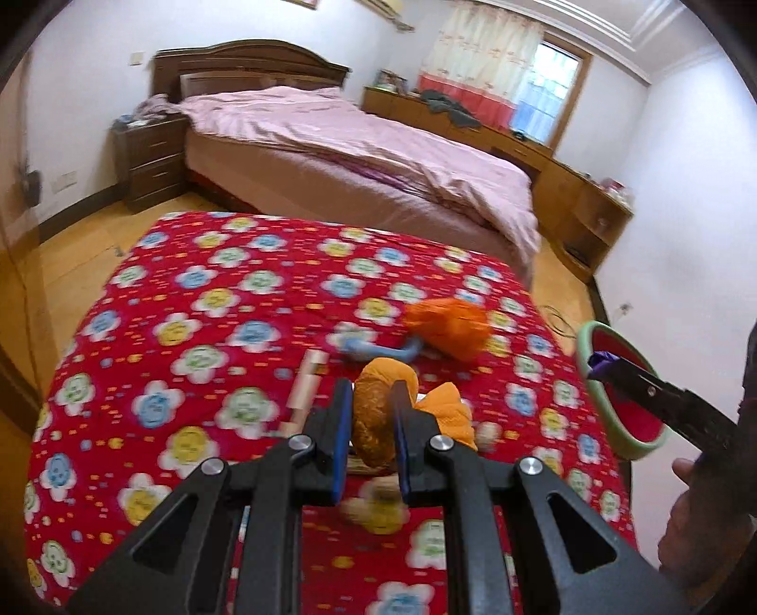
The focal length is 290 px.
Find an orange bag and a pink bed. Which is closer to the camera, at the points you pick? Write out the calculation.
Orange bag: at (447, 326), depth: about 24.1 cm
Pink bed: at (355, 141), depth: about 104.7 cm
Compare the depths: 24.1 < 104.7
Closer: orange bag
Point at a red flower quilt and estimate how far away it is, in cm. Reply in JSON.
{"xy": [189, 308], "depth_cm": 23.3}
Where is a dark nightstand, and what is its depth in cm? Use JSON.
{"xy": [151, 156], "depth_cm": 107.8}
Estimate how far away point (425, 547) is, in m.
0.14
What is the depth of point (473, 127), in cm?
257.7
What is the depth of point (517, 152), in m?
2.50
